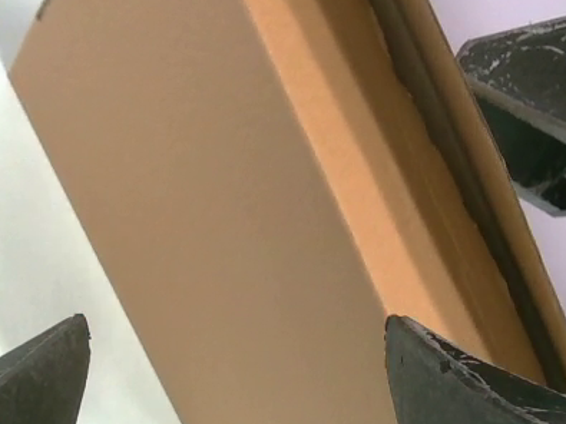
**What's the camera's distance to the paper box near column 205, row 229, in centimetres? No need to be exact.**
23

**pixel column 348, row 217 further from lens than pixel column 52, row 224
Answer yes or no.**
no

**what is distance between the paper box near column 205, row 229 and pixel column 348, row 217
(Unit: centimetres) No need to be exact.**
7

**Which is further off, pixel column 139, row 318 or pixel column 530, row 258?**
pixel column 139, row 318

